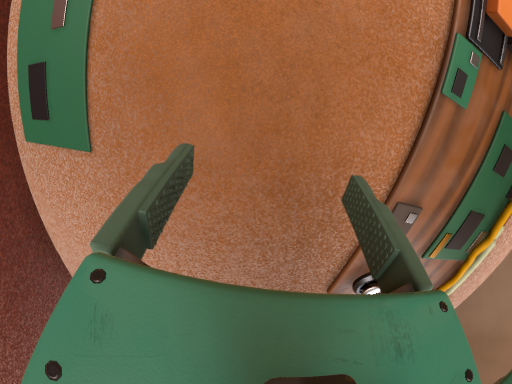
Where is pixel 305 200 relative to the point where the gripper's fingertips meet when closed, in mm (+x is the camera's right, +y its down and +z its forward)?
(53, 23, 143)

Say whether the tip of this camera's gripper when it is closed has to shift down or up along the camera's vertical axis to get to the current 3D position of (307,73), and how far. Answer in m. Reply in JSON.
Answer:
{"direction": "up", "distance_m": 0.109}

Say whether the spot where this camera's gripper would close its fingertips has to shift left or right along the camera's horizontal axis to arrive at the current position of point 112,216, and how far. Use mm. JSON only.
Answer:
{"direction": "left", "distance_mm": 64}

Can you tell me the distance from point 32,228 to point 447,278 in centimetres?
130.5

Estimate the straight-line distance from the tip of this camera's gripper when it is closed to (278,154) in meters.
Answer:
0.115

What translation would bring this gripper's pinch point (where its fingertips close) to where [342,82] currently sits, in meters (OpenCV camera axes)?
(0.080, -0.103, 0.060)

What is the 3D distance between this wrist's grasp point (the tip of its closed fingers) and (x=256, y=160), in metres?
0.118

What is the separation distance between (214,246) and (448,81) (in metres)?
0.398

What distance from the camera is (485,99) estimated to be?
17.2 centimetres

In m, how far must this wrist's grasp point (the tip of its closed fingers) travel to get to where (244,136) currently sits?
0.114

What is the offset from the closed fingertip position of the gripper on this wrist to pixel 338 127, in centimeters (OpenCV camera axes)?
(8.1, -6.0, 8.8)

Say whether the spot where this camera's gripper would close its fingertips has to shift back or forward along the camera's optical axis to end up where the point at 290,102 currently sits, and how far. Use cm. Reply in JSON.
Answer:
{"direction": "forward", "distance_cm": 7.7}

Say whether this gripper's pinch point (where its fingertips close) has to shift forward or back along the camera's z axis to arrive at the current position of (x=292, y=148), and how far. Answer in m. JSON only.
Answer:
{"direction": "forward", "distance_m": 0.105}

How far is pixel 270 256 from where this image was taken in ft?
1.149

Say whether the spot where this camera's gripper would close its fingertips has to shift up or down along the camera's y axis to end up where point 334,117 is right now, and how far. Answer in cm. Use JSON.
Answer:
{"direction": "up", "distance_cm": 7.0}

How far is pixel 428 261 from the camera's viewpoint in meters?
0.343

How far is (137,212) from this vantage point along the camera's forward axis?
0.077 metres

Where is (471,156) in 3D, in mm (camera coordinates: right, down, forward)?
(318, -52, 220)

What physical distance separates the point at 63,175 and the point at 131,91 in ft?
0.699

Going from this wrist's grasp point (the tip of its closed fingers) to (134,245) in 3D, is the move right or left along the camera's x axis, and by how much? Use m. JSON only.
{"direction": "left", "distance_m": 0.058}
